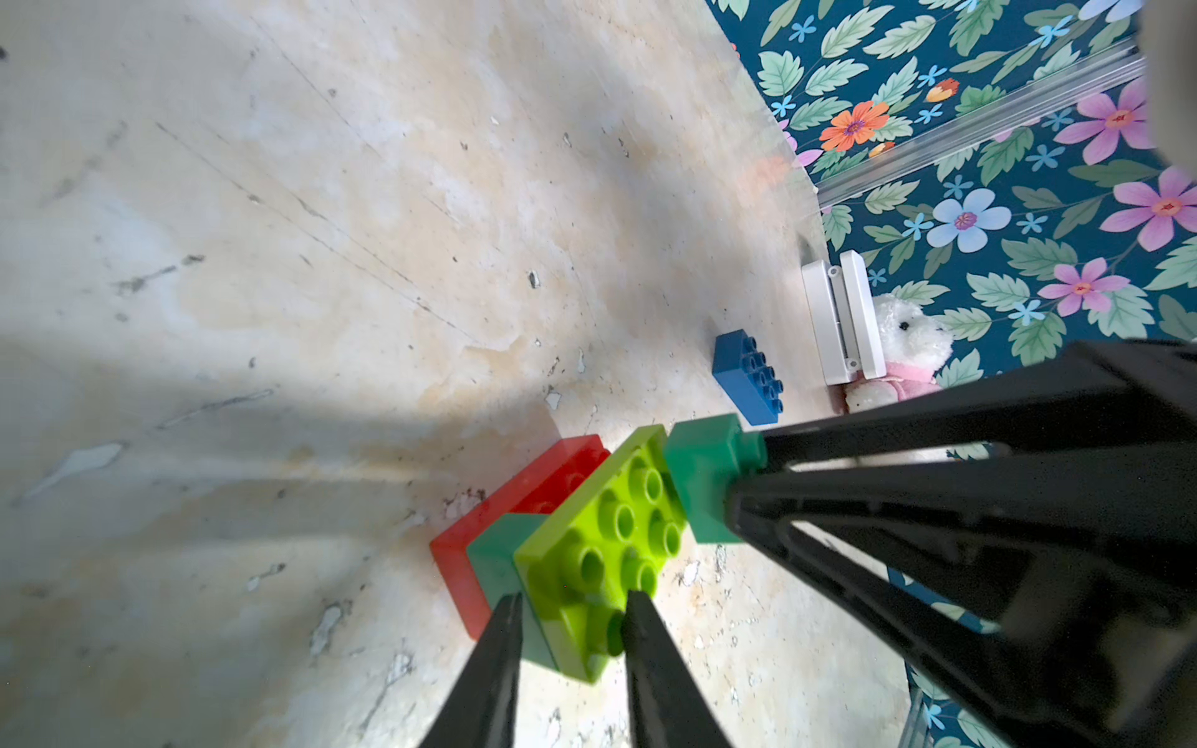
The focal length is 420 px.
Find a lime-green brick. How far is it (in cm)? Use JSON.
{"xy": [600, 549], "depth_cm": 9.1}
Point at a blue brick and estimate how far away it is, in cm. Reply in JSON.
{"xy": [742, 372], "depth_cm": 25.6}
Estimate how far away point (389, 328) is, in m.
0.120
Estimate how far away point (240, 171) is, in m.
0.100
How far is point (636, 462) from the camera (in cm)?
11.0
